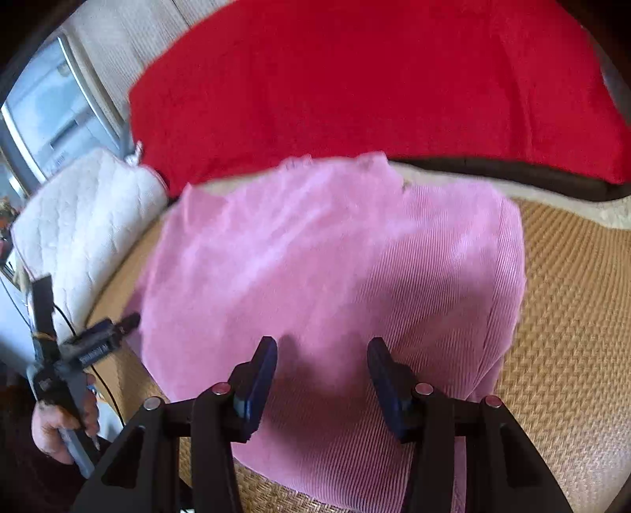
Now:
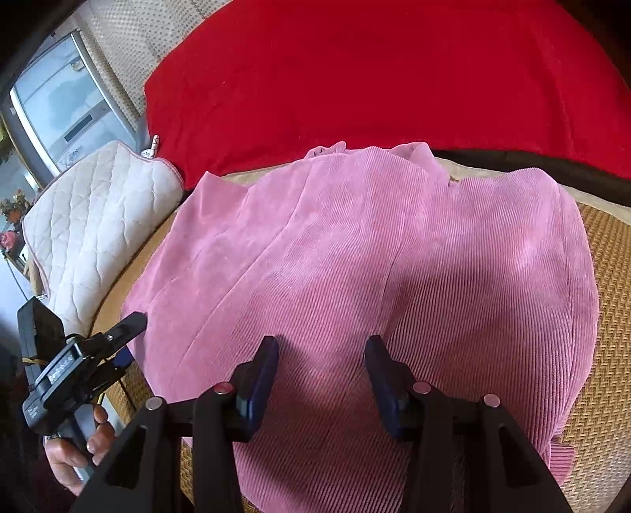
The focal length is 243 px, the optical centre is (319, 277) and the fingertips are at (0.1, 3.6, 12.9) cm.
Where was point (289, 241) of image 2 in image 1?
[267, 245]
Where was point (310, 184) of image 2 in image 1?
[281, 194]
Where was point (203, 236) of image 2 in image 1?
[190, 243]
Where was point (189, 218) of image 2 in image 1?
[177, 227]
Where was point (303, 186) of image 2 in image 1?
[275, 197]
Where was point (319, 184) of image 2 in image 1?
[289, 195]
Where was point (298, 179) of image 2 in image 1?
[271, 191]
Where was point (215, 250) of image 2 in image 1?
[202, 255]
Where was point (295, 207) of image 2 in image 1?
[270, 215]
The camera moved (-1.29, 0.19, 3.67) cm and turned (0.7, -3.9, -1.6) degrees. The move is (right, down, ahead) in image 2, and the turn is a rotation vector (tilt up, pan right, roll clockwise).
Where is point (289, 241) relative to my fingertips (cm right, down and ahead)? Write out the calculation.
In image 1: (267, 245)
Lens distortion: small
Without the rotation = (267, 245) rotated by (-0.7, 3.9, 1.6) degrees = (285, 247)
Parallax in y = 247 - 241 = 6 px, too small to triangulate
Depth ≈ 18.7 cm
Right of the camera = (x - centre x) · depth / focal length = (289 - 319) · 18.7 / 243 = -2.3 cm
Down from the camera = (y - centre y) · depth / focal length = (241 - 277) · 18.7 / 243 = -2.8 cm
From the fingertips = (right, down, depth) - fingertips = (-2.3, -2.8, 18.7) - (0.1, 3.6, 12.9) = (-2.4, -6.4, 5.8) cm
Between the fingers? no
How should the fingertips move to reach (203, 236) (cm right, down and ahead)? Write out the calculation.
In image 1: (190, 243)
Lens distortion: too large to triangulate
Depth ≈ 24.2 cm
Right of the camera ≈ -12.8 cm
Down from the camera ≈ -4.5 cm
From the fingertips = (right, down, depth) - fingertips = (-12.8, -4.5, 24.2) - (0.1, 3.6, 12.9) = (-12.9, -8.1, 11.3) cm
Between the fingers? no
